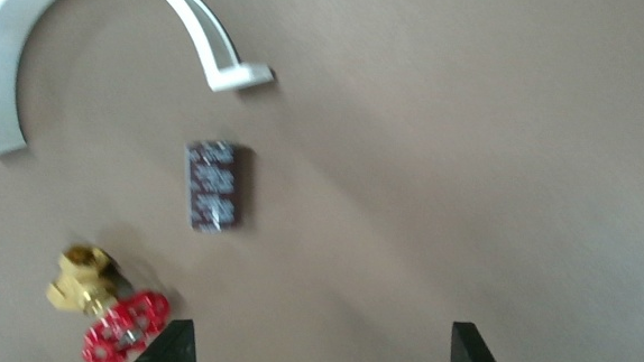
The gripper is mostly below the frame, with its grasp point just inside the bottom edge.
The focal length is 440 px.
Input: Is it the brass valve at (83, 290) or the dark brown electrolytic capacitor at (213, 159) that's closer to the gripper fingers? Answer in a sentence.
Output: Relative to the fingertips, the closer of the brass valve at (83, 290) and the dark brown electrolytic capacitor at (213, 159) is the dark brown electrolytic capacitor.
